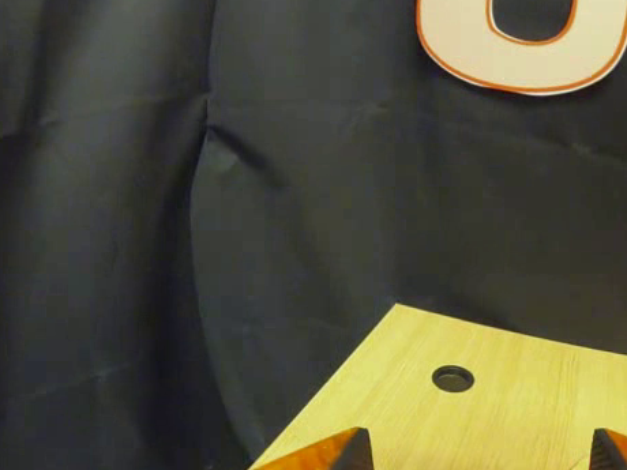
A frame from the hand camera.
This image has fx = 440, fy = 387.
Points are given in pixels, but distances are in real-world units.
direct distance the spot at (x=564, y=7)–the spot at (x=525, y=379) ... 54.7 centimeters
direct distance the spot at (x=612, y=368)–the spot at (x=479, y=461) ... 27.4 centimeters
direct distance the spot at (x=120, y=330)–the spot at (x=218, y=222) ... 23.8 centimeters
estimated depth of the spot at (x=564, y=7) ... 39.4 centimeters
